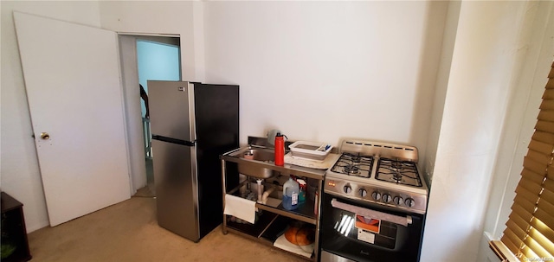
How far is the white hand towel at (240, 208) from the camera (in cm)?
196.6
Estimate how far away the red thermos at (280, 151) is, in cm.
176.6
